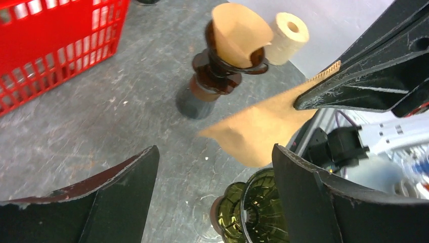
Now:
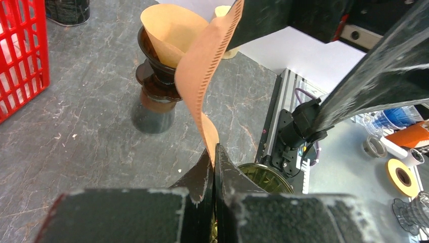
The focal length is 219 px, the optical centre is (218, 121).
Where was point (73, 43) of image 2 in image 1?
[141, 21]
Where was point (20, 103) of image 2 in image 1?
[91, 63]
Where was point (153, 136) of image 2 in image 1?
[190, 121]
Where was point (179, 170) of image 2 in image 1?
[206, 158]
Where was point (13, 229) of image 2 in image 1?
[64, 166]
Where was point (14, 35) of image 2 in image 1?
[105, 6]
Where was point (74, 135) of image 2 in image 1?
[124, 102]
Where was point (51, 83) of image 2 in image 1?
[116, 52]
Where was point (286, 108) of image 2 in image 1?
[321, 127]
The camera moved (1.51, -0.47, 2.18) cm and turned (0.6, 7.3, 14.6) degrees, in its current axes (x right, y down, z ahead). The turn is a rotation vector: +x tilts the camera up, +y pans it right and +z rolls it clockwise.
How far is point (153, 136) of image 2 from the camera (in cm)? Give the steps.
Match in image 1: (190, 121)
Lens distortion: small
Without the rotation = (190, 121) rotated by (-0.6, -7.3, -14.6) degrees = (163, 134)
Shift in x = 163 − 153 = 10 px
Pixels from centre = 163 − 218 = -55 px
Depth = (focal length × move right − pixels from centre × move ahead) ÷ shift = (219 × 1.51 − (-55) × 2.18) ÷ 10 = (330.69 − (-119.9)) ÷ 10 = 450.59 ÷ 10 = 45.1 cm
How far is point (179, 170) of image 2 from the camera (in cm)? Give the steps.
Match in image 1: (206, 158)
Lens distortion: small
Without the rotation = (206, 158) rotated by (-0.6, -7.3, -14.6) degrees = (188, 166)
Shift in x = 188 − 179 = 9 px, too small to triangulate
Depth by eye ≈ 44.1 cm
